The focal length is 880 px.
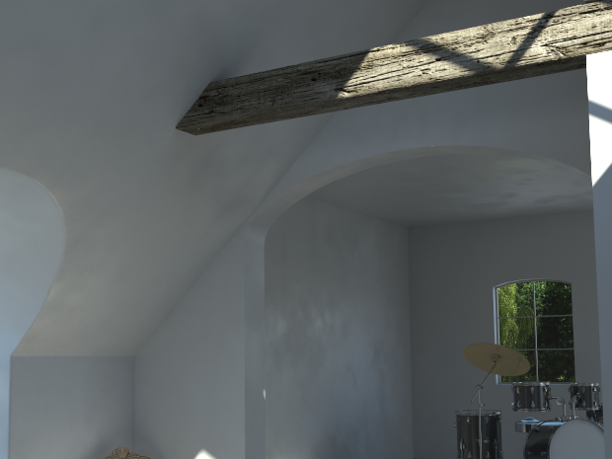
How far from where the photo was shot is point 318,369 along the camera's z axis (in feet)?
29.7

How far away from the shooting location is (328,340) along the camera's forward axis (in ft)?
30.5

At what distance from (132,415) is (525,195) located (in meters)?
4.78

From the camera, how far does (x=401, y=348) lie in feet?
35.6

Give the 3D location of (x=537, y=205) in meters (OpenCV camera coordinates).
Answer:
(2.60, -0.27, 9.79)

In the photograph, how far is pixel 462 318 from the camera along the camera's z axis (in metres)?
10.8

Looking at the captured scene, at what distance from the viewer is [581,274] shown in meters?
10.1

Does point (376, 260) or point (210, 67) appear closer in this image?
point (210, 67)

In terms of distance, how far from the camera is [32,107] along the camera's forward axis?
171 inches

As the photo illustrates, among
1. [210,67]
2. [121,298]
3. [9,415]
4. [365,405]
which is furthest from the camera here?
[365,405]

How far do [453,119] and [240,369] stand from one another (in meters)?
2.28

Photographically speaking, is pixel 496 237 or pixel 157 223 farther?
pixel 496 237

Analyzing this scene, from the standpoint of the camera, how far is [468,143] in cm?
552

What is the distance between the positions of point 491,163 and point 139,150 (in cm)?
366

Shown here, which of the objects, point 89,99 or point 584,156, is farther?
point 584,156

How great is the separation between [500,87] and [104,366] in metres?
3.42

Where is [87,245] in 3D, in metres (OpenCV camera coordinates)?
(-1.33, 0.10, 5.38)

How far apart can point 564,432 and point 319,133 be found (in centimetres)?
369

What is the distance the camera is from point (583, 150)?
514cm

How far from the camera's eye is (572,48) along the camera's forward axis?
3.97 m

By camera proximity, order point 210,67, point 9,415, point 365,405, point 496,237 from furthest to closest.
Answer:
point 496,237 → point 365,405 → point 9,415 → point 210,67

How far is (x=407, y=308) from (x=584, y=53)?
24.3 feet

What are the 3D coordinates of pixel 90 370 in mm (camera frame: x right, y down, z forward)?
(-1546, 1014, 6293)
